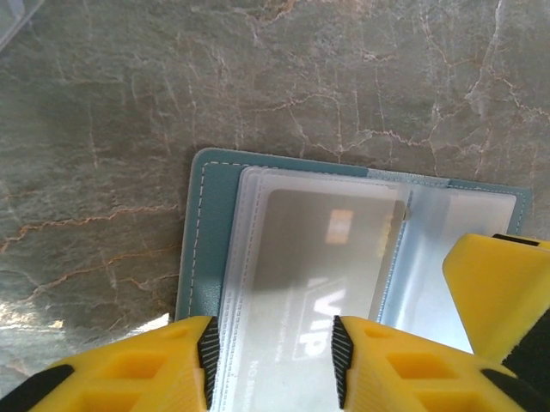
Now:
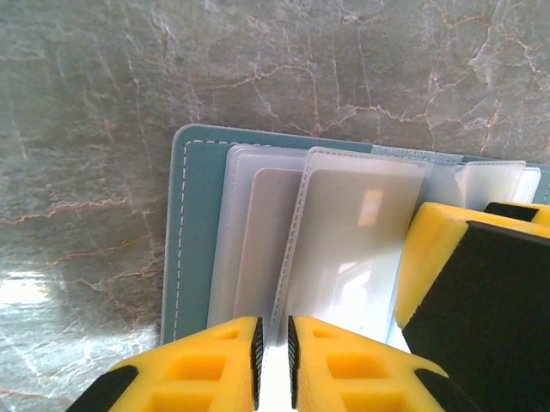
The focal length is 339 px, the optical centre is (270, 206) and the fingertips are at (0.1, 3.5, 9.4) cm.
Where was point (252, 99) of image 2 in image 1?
[287, 122]
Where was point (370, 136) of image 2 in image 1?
[383, 156]
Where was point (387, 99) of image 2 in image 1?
[397, 126]
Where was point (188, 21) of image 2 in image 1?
[240, 54]
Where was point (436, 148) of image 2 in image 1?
[437, 169]
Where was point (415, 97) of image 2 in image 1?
[421, 124]
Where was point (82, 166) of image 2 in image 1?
[142, 174]
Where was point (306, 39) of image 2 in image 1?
[333, 72]
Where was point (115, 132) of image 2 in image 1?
[172, 146]
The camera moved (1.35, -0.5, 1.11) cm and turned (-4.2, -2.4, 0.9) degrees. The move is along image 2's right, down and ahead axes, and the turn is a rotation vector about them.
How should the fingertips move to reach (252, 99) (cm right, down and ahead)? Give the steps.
Same point in image 1: (287, 122)
Lens distortion: small
Without the rotation = (287, 122) rotated by (4.2, 2.4, -0.9) degrees = (300, 94)
Shift in x = 300 - 252 = 48 px
Pixels from centre = 300 - 270 = 30 px
Depth = (focal length * move right - pixels from centre * move ahead) / shift = (339 * 1.35 - 30 * 1.11) / 48 = (457.65 - 33.3) / 48 = 424.35 / 48 = 8.8 cm
Right of the camera = (x - centre x) * depth / focal length = (252 - 270) * 8.8 / 339 = -0.5 cm
Down from the camera = (y - centre y) * depth / focal length = (99 - 206) * 8.8 / 339 = -2.8 cm
Offset = (right, down, depth) - fingertips = (-0.5, -2.8, 8.8) - (0.1, 3.5, 9.4) = (-0.6, -6.3, -0.6) cm
Between the fingers? no
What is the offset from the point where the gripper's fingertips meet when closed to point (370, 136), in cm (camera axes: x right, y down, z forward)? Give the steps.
Same point in image 1: (383, 156)
Lens distortion: small
Without the rotation = (383, 156) rotated by (4.2, 2.4, -0.9) degrees = (400, 127)
Shift in x = 400 - 370 = 30 px
Pixels from centre = 400 - 270 = 130 px
Depth = (focal length * move right - pixels from centre * move ahead) / shift = (339 * 1.35 - 130 * 1.11) / 30 = (457.65 - 144.3) / 30 = 313.35 / 30 = 10.4 cm
Right of the camera = (x - centre x) * depth / focal length = (370 - 270) * 10.4 / 339 = 3.1 cm
Down from the camera = (y - centre y) * depth / focal length = (136 - 206) * 10.4 / 339 = -2.1 cm
Offset = (right, down, depth) - fingertips = (3.1, -2.1, 10.4) - (0.1, 3.5, 9.4) = (3.0, -5.6, 1.0) cm
Between the fingers? no
